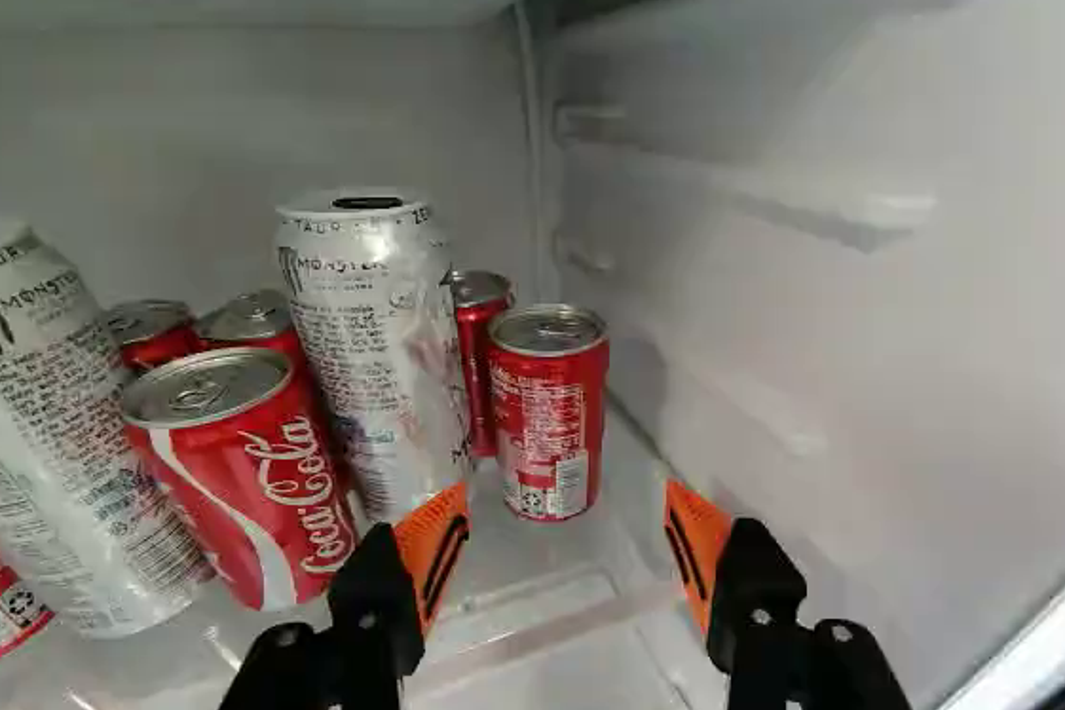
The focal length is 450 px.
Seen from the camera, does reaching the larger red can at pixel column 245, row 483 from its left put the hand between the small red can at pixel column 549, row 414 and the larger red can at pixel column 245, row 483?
no
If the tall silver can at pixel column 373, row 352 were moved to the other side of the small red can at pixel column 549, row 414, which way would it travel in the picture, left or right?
right
